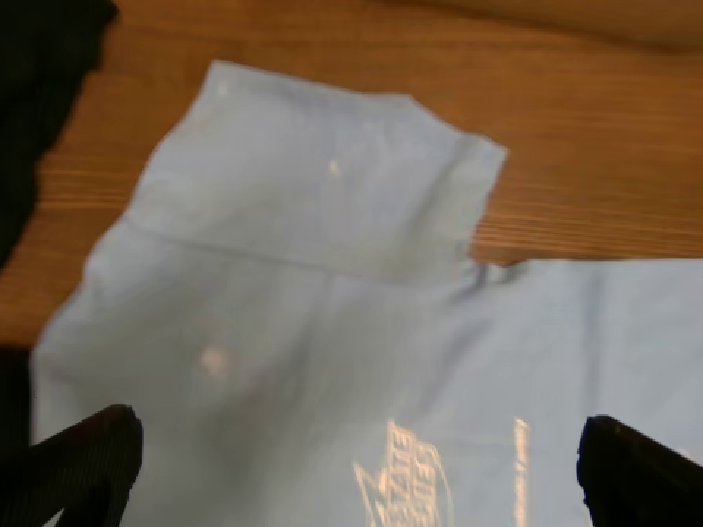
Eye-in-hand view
Question: Where along the depth axis is the surface at column 322, row 270, counting from the camera? Report lengths in inches.
Answer: 11.9 inches

Question: Is the surface at column 261, row 415 nearer the camera than the surface at column 689, row 196 is?
Answer: Yes

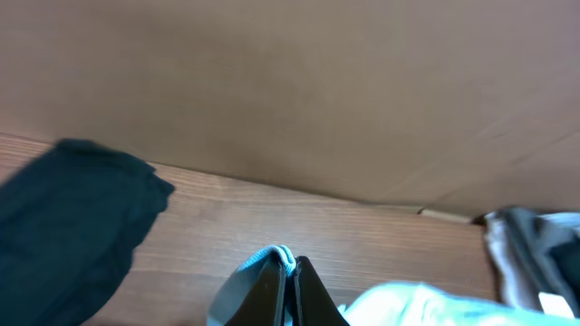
Question: Where along the depth axis is the surface at column 252, row 46, counting from the camera? Report lengths in inches.
Answer: 11.1 inches

Question: Is the surface at column 205, row 170 nearer the camera than the surface at column 329, row 83 is?
Answer: No

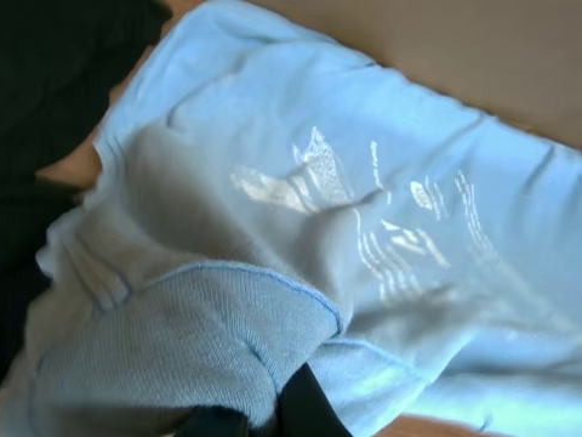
Question: Where along the depth axis is the surface at column 475, row 158, counting from the camera? Report lengths in inches.
Answer: 20.6 inches

Question: Is the surface at column 503, row 74 nearer the camera than the surface at column 150, row 130 is?
Answer: No

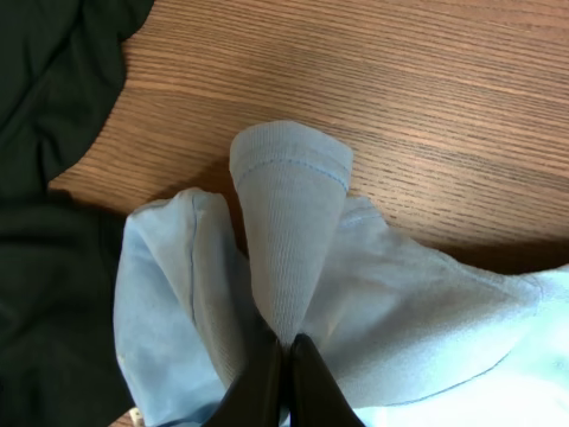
Question: Where along the depth axis is the surface at column 53, row 233, counting from the camera? Report lengths in inches.
Answer: 9.7 inches

